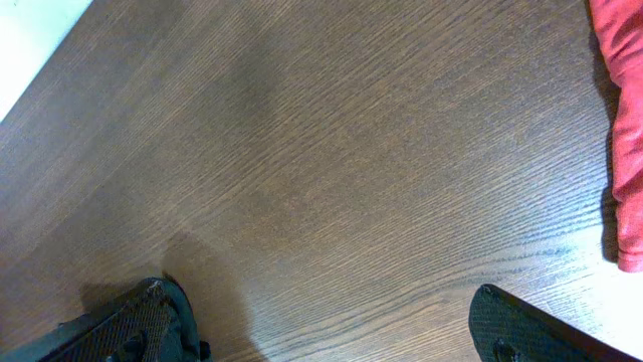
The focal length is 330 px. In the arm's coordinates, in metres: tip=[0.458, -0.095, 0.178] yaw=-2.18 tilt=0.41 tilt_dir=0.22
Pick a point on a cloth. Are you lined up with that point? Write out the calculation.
Cloth: at (621, 19)
Where the gripper would land: (387, 189)
Gap right in the picture ≈ 0.137 m
Gap up in the picture ≈ 0.116 m
Picture right, in the arm's axes = (cos(yaw), sin(yaw)) = (cos(-2.18), sin(-2.18)) = (-0.572, -0.820)
Picture up, in the arm's axes = (-sin(yaw), cos(yaw)) = (0.820, -0.572)
Move = gap right · picture right + gap up · picture up = 0.137 · (-0.572, -0.820) + 0.116 · (0.820, -0.572) = (0.017, -0.179) m
Target = tip + move = (0.458, -0.095) + (0.017, -0.179) = (0.475, -0.274) m
Length of the move = √(0.017² + (-0.179)²) = 0.180 m
Lined up (within 0.02 m)? 0.180 ≥ 0.02, so no
